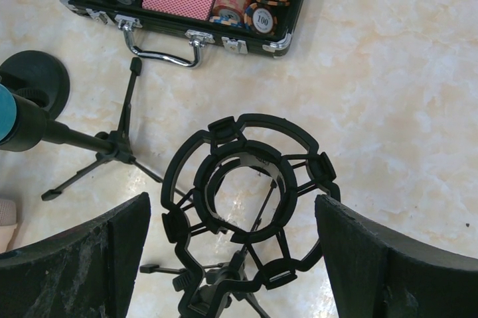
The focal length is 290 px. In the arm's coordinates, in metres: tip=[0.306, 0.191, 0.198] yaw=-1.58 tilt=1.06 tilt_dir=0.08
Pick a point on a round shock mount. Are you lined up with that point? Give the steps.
Round shock mount: pixel (236, 152)
Spot straight below the gripper: (259, 208)
Offset right in the picture ~ 0.000 m
Offset up in the picture ~ 0.028 m
Picture right, in the arm's axes = (cos(yaw), sin(yaw)) = (cos(-1.58), sin(-1.58)) = (-0.009, -1.000)
Picture up, in the arm's axes = (-sin(yaw), cos(yaw)) = (1.000, -0.009)
Move = offset right * picture right + offset up * picture up = 0.000 * (-0.009, -1.000) + 0.028 * (1.000, -0.009) = (0.028, 0.000) m
Target = tip + move = (0.306, 0.191) + (0.028, 0.000) = (0.334, 0.191) m
Distance to move = sqrt(0.028**2 + 0.000**2) = 0.028 m
Lined up (within 0.02 m)? 0.028 >= 0.02, so no
